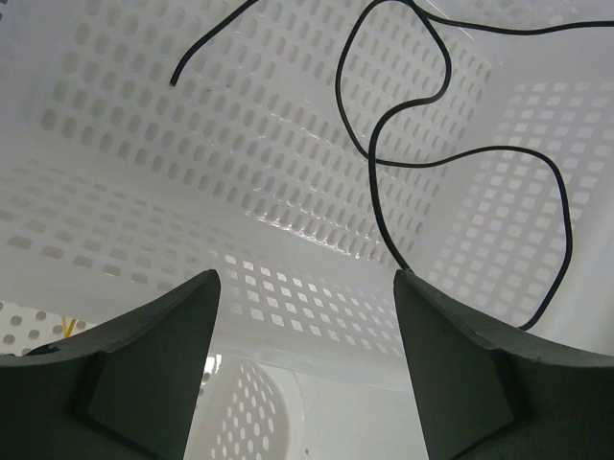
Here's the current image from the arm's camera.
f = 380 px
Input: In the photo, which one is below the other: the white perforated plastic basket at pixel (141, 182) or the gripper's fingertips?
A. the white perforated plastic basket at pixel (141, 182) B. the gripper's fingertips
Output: B
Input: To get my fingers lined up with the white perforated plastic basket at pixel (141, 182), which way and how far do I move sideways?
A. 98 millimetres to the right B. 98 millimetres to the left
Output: B
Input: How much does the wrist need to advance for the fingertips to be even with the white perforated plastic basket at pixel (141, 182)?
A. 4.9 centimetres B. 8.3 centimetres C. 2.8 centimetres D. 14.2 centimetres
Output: B
